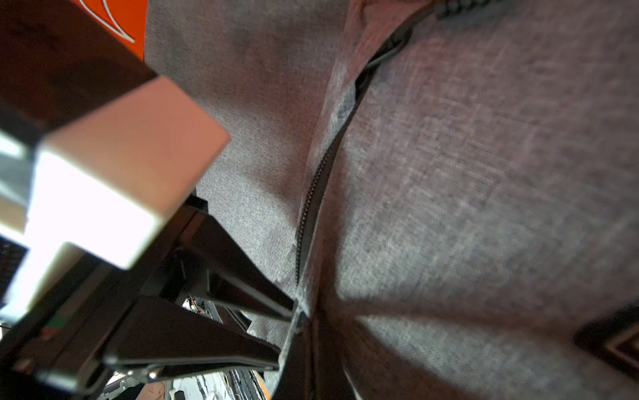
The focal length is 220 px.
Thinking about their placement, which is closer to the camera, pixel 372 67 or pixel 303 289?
pixel 372 67

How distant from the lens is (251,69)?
0.436 feet

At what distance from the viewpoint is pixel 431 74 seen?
0.199 feet

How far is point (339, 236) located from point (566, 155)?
0.230ft

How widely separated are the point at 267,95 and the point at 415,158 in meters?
0.10

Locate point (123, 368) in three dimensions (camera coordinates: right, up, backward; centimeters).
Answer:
(-7.8, -6.8, -9.2)

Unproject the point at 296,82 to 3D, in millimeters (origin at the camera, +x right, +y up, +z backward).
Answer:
(-9, 53, -114)

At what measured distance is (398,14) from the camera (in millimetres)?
62

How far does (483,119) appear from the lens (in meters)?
0.06

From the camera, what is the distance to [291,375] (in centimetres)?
6.1

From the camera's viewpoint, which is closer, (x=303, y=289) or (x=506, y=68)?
(x=506, y=68)

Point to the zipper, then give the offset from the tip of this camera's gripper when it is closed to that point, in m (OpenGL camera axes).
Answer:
(308, 214), offset (-0.001, 0.041, -0.010)

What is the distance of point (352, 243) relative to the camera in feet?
0.31

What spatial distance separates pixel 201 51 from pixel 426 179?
0.567 feet

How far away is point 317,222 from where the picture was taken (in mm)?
103

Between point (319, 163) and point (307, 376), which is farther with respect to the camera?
point (319, 163)

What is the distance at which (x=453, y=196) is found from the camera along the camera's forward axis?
0.06 meters

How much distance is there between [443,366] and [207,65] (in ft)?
0.66
